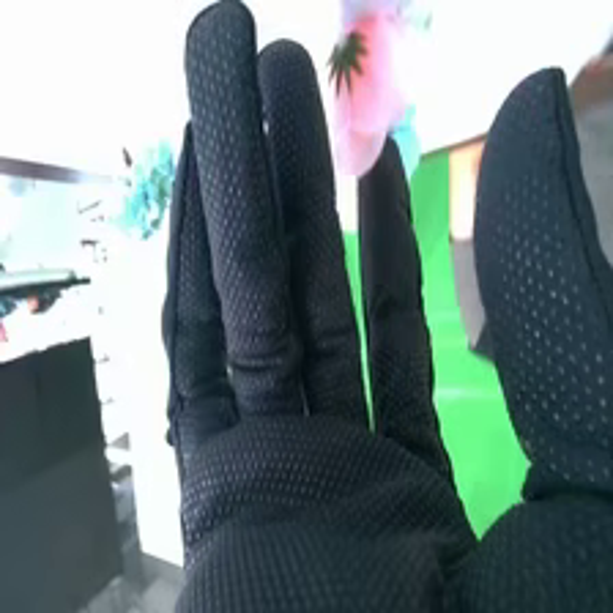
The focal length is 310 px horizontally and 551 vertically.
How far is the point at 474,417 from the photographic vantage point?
116.0cm

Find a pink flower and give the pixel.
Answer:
(368, 97)

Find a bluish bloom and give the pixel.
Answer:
(149, 190)

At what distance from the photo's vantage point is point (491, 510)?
3.786 feet

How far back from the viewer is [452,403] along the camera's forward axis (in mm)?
1207
